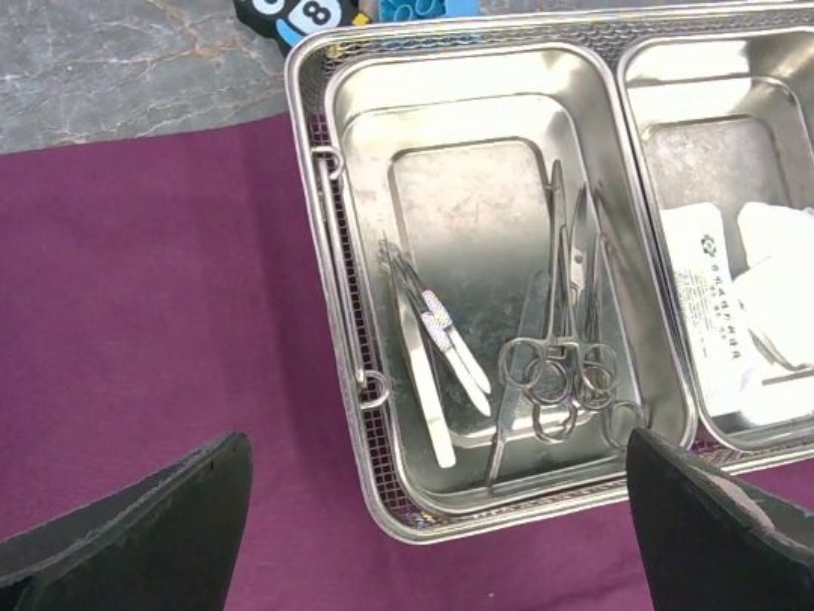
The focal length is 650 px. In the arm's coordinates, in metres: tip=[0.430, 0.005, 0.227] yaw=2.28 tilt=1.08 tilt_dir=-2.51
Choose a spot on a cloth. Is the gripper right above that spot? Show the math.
Cloth: pixel (59, 300)
Where the gripper would land: (392, 467)
Error right in the image ~ -0.173 m
Error up in the image ~ 0.089 m
Image right, in the arm's axes = (cos(yaw), sin(yaw)) = (cos(2.28), sin(2.28)) = (-0.651, 0.759)
Image up, in the arm's axes = (-sin(yaw), cos(yaw)) = (-0.759, -0.651)
Move = error right * image right + error up * image up = -0.173 * (-0.651, 0.759) + 0.089 * (-0.759, -0.651) = (0.045, -0.189) m
Target = tip + move = (0.430, 0.005) + (0.045, -0.189) = (0.475, -0.184) m
Distance to move = sqrt(0.045**2 + (-0.189)**2) = 0.194 m
Lined up (within 0.02 m)? 0.194 >= 0.02, so no
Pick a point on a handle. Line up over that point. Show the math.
Handle: pixel (329, 166)
Where the gripper would land: (392, 467)
Error right in the image ~ -0.032 m
Error up in the image ~ 0.142 m
Image right, in the arm's axes = (cos(yaw), sin(yaw)) = (cos(2.28), sin(2.28)) = (-0.651, 0.759)
Image up, in the arm's axes = (-sin(yaw), cos(yaw)) = (-0.759, -0.651)
Move = error right * image right + error up * image up = -0.032 * (-0.651, 0.759) + 0.142 * (-0.759, -0.651) = (-0.087, -0.117) m
Target = tip + move = (0.430, 0.005) + (-0.087, -0.117) = (0.343, -0.112) m
Distance to move = sqrt((-0.087)**2 + (-0.117)**2) = 0.146 m
Lined up before the move (within 0.02 m)? 0.146 >= 0.02, so no
